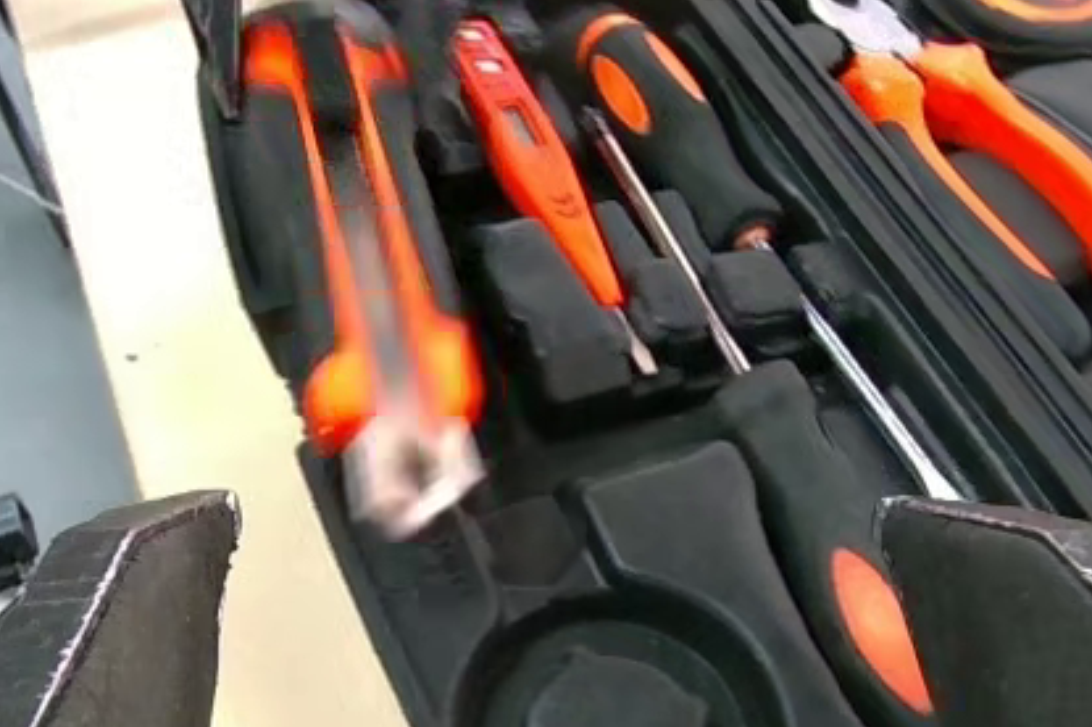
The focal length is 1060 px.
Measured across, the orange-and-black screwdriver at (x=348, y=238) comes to 0.035 m.
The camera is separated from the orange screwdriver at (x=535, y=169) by 0.252 m.
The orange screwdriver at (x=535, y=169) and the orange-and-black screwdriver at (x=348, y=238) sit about 0.064 m from each other.
